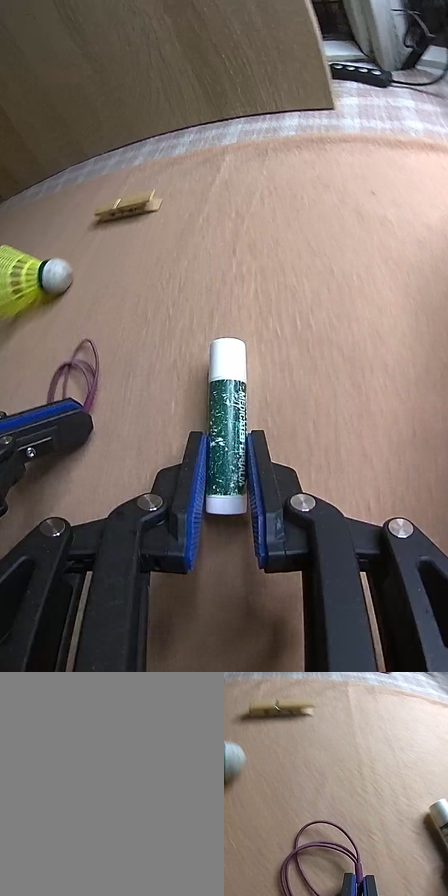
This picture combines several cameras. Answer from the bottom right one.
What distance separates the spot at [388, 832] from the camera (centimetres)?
14.6 centimetres
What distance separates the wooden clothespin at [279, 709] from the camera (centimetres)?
18.1 centimetres
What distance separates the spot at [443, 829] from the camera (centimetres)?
14.0 centimetres
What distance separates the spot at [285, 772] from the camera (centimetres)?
15.7 centimetres
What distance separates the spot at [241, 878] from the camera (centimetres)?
11.2 centimetres
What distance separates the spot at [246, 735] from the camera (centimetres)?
17.0 centimetres
